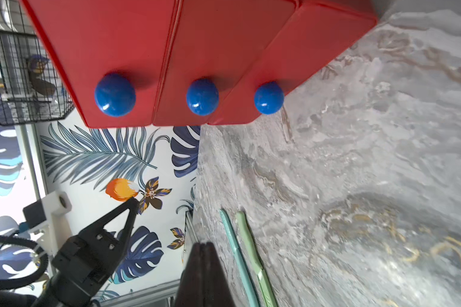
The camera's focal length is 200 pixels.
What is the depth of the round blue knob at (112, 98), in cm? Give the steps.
Real size ≈ 3.0 cm
Opposite edges: (103, 112), (127, 79)
Size in the image = sqrt((127 - 103)^2 + (112 - 79)^2) = 41 px
Depth = focal length * real size / size in the image = 200 * 3.0 / 41 = 14.6 cm
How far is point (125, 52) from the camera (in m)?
0.136
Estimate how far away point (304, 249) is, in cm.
22.4
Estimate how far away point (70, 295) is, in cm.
25.8
